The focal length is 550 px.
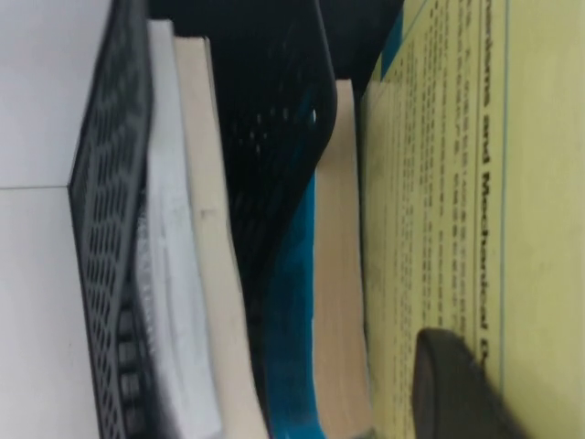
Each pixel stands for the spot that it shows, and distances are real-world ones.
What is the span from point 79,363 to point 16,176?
0.15 metres

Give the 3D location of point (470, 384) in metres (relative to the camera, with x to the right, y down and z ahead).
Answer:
(0.028, 0.024, 0.086)

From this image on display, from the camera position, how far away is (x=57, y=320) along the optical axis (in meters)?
0.43

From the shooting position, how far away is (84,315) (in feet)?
1.43

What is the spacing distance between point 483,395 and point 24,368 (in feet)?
1.31

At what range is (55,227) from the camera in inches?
17.95

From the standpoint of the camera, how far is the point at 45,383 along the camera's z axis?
0.41 m

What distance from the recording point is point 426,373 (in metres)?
0.10

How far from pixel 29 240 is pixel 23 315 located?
62 mm

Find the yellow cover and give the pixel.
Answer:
(521, 183)

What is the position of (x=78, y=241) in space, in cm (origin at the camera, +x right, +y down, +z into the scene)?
(-16.9, 1.2, 44.4)

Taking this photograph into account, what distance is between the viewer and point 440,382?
8.7 cm

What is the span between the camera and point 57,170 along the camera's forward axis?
0.44 m

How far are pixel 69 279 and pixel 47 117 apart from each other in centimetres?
12.8

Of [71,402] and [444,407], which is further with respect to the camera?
[71,402]

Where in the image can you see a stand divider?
(275, 137)

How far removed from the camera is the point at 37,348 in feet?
1.36
